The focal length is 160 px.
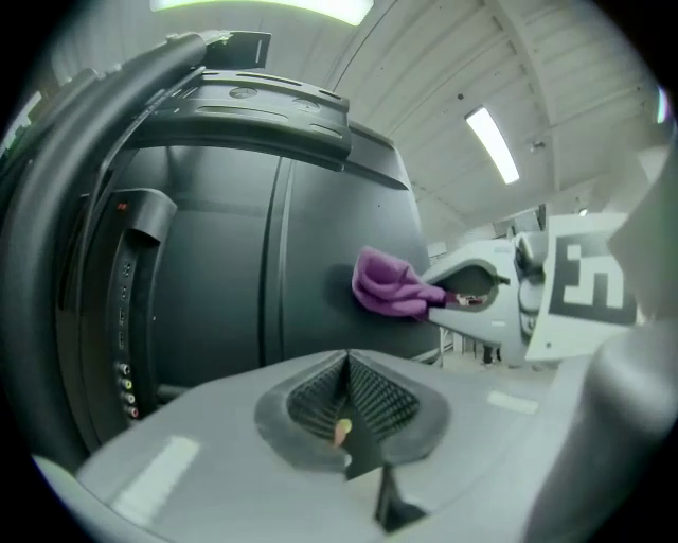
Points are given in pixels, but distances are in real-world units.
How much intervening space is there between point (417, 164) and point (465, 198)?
1343 millimetres

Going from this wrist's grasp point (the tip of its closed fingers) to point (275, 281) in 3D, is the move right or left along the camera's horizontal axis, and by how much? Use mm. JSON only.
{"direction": "left", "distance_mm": 73}

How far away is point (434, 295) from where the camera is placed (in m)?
0.144

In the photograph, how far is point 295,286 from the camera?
15.9 cm

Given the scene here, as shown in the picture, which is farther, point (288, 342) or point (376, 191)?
point (376, 191)

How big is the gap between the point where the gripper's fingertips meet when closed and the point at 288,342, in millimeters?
68

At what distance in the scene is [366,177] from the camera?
0.831 ft

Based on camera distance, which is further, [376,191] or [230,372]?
[376,191]

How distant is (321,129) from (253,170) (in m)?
0.108

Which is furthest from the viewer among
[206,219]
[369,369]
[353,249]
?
[353,249]

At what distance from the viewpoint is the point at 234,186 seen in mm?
154

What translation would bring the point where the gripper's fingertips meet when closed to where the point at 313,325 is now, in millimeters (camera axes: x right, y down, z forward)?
(-37, 2, 46)

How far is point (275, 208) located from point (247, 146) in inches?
2.92

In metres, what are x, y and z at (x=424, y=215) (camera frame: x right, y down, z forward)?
(1.550, -1.028, 2.707)

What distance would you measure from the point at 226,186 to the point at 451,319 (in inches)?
11.02

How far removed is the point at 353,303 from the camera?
0.598 feet

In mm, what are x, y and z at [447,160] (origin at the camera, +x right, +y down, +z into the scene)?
(1351, -1402, 1571)

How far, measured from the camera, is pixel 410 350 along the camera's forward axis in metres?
0.203

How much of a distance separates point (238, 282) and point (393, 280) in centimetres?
15.1

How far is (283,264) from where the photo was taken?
6.26 inches

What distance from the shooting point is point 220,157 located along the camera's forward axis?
152mm

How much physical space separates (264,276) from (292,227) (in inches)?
2.51

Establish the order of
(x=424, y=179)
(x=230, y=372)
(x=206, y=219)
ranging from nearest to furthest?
1. (x=230, y=372)
2. (x=206, y=219)
3. (x=424, y=179)

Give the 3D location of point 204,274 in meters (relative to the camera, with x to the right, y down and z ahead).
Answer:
(-0.128, 0.003, 0.123)

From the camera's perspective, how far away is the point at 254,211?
159 mm

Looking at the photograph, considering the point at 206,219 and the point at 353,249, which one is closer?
the point at 206,219

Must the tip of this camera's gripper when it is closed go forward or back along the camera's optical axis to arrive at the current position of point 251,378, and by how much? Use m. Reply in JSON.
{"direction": "back", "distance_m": 0.044}
